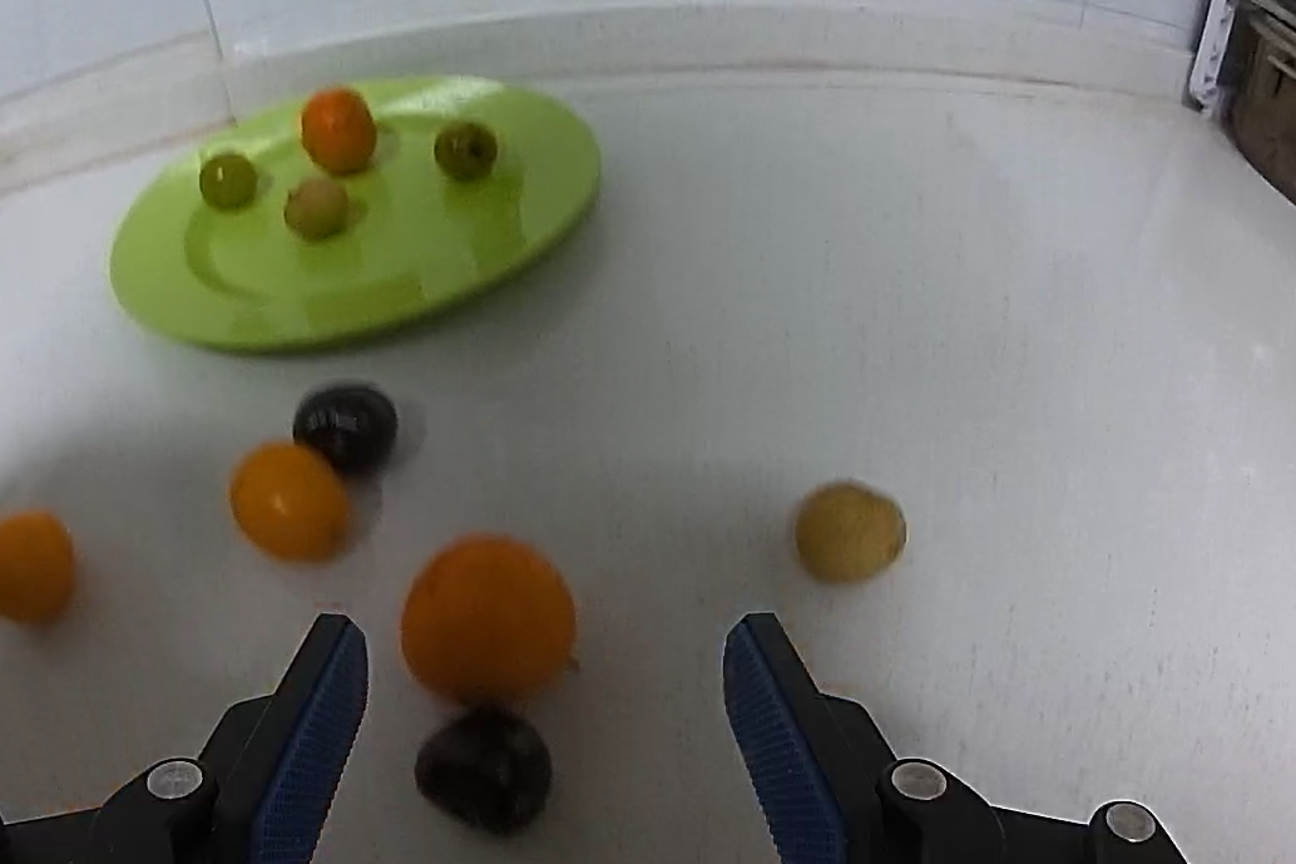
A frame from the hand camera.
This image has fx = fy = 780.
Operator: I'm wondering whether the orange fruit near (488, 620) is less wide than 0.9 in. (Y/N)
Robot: N
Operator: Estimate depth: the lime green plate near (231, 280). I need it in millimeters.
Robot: Depth: 298 mm.
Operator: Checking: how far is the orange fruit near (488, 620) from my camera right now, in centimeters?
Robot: Depth: 15.7 cm.
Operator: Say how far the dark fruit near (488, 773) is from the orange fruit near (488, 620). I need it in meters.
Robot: Estimated: 0.032 m.
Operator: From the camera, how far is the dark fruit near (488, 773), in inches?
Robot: It's 5.7 in away.
